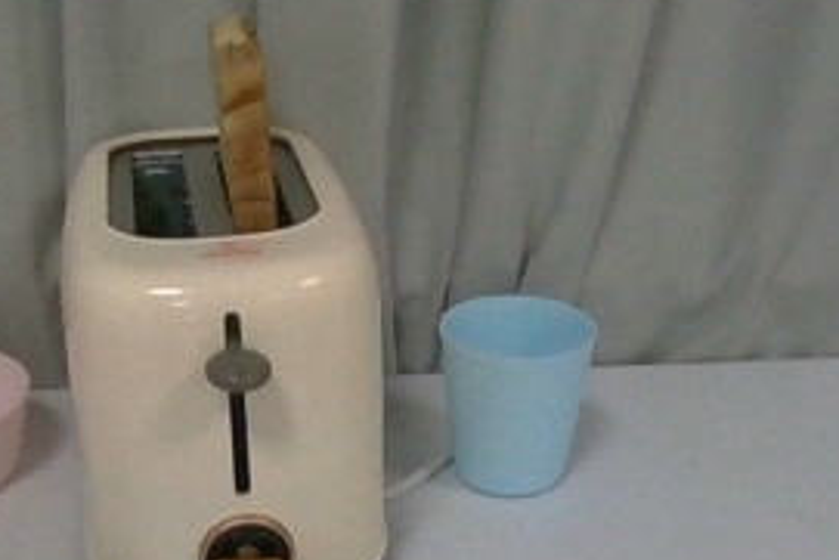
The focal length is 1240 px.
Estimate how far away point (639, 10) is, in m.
0.612
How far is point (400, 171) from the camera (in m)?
0.664
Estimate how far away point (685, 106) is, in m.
0.651
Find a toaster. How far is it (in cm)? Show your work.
Location: (224, 348)
Endpoints: (70, 368), (383, 362)
Apparent span = √((383 − 70)² + (368 − 362)²) = 313 px
Physical span ≈ 12.5 cm
Distance = focal length × physical span / apparent span = 1240 × 12.5 / 313 = 49.5 cm
